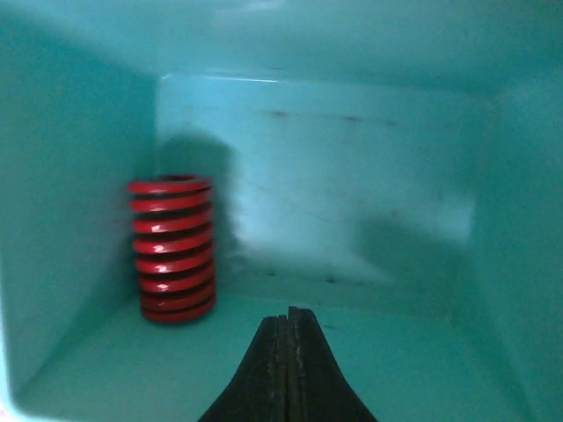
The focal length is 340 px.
Prompt: Measure point (321, 176) to point (317, 367), straight line. Use cm. Round it. Answer in a sentence.
Response: The straight-line distance between point (321, 176) and point (317, 367) is 10 centimetres.

Prompt: Estimate the real-world distance between point (61, 324) and point (403, 303). Use cm. Round it. Tell me briefly.
Response: Straight-line distance, point (61, 324) to point (403, 303): 13 centimetres.

Prompt: Not the pixel distance, the real one: how far is point (171, 409) from point (404, 251)? Use cm. Round it. Answer in a sentence.
Response: Going straight from point (171, 409) to point (404, 251) covers 11 centimetres.

Prompt: Estimate depth: point (321, 176). Use cm. Round it. Answer in a sentence.
Response: In camera coordinates, point (321, 176) has a depth of 15 centimetres.

Prompt: Which sits closer to the camera, point (404, 251) or point (171, 409), in this frame? Answer in a sentence.
Response: Looking at point (404, 251) and point (171, 409), the camera sits closer to point (171, 409).

Prompt: Give the depth of point (190, 199) relative to the camera. Use cm. Round it. Answer in a sentence.
Response: The distance between the lens and point (190, 199) is 13 centimetres.

Prompt: How far away does point (317, 367) sit from the point where this was shot? Use cm. Round it. Answer in a sentence.
Response: Looking through the camera, point (317, 367) is about 6 centimetres away.

Prompt: Say which is more distant from the camera: point (61, 324) or point (403, 303). Answer in a sentence.
Response: Ranking point (61, 324) and point (403, 303) by depth, the farther comes out as point (403, 303).

